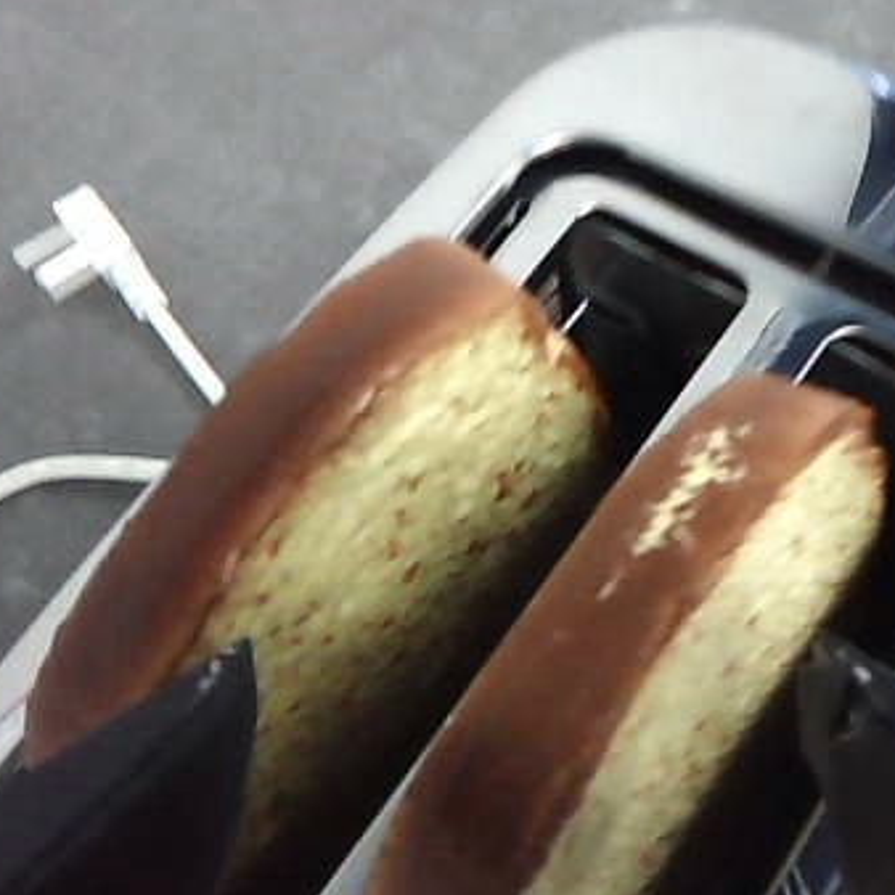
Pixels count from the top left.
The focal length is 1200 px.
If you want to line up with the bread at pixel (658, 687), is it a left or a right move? right
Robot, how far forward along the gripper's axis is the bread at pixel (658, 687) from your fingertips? about 0.012 metres
